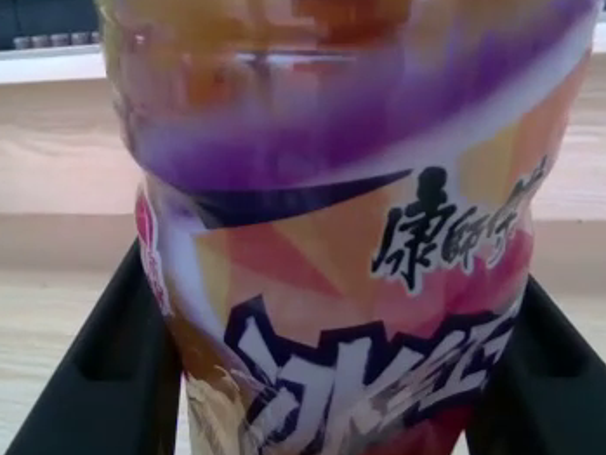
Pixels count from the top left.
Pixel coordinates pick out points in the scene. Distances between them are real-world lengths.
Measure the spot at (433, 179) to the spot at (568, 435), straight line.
I get 1.4 in.
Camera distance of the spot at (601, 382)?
That's 3.2 in.
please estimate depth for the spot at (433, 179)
Roughly 2.6 in.
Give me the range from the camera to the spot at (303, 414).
That's 3.2 in.
